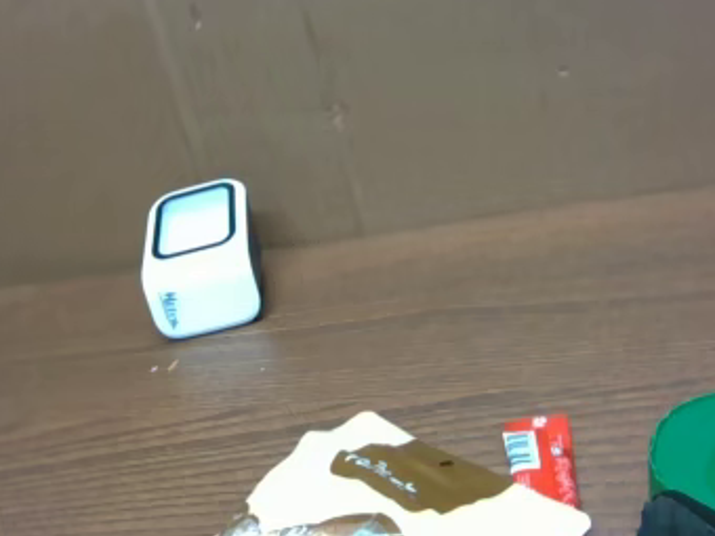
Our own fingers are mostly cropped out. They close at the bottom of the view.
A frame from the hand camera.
Measured sideways from the fingers, the position of the snack packet located at 387,534 is 1.2 in to the right.
In the gripper frame, the vertical correction needed to align with the snack packet located at 387,534 is 5.8 in down.
Along the gripper's pointing direction, the snack packet located at 387,534 lies ahead of the fingertips by 5.6 in.
